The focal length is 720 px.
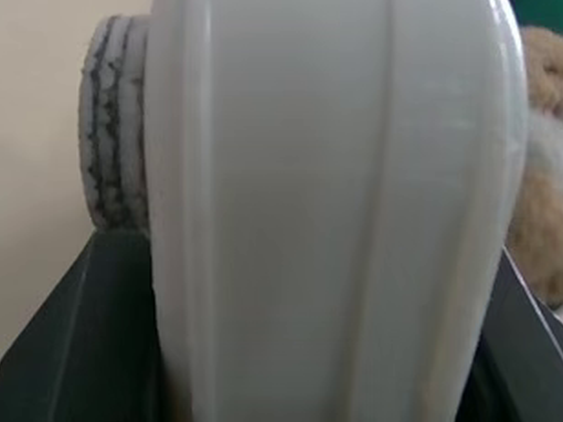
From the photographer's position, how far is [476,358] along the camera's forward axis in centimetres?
6.3

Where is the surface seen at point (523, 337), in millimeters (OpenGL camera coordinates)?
(21, -11, -64)

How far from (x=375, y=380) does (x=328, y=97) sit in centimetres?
2.3

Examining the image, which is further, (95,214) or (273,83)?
(95,214)

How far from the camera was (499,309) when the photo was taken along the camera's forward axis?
0.07 meters

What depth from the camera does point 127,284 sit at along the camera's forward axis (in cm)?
6.8

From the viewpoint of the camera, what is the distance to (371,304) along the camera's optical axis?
5.7 centimetres

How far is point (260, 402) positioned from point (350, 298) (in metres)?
0.01

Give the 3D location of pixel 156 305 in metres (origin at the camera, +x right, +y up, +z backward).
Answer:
(-0.011, -0.008, -0.061)

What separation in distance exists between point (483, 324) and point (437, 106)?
21mm

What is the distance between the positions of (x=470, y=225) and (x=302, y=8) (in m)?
0.02

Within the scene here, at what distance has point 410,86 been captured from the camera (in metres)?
0.06

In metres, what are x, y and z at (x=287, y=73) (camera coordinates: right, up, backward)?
(0.000, 0.010, -0.054)

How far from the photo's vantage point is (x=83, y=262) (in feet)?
0.24

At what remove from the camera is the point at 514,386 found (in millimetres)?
59

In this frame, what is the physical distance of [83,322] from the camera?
0.208 ft

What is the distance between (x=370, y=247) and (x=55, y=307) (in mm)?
30

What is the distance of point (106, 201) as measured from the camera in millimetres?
72
